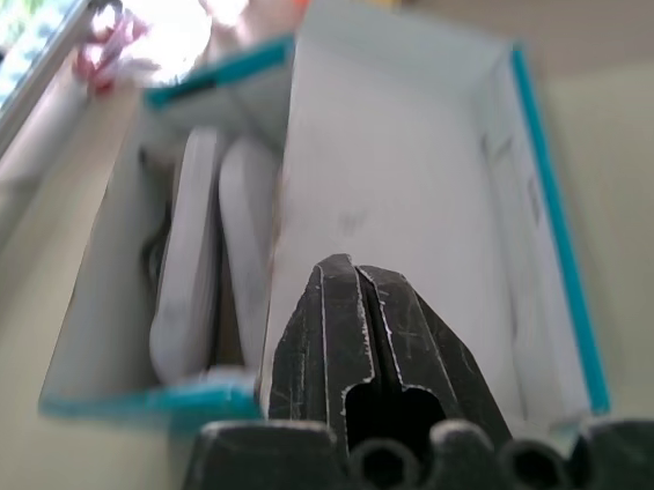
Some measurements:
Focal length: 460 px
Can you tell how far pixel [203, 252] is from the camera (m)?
Approximately 0.218m.

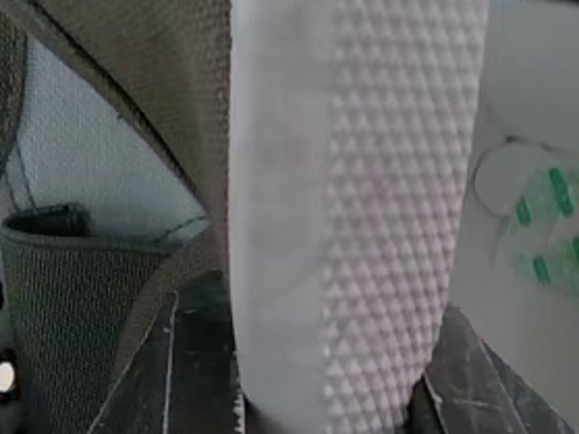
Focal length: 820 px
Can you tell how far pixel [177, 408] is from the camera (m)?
Approximately 0.061m.

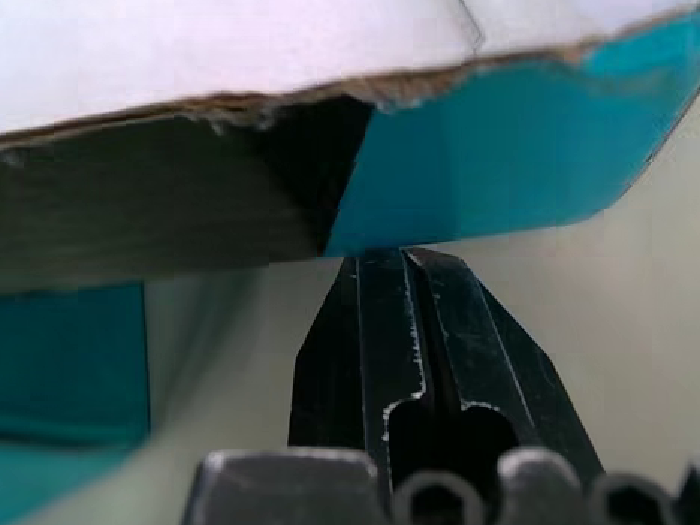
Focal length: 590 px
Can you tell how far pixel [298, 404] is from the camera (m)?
Approximately 0.063m.

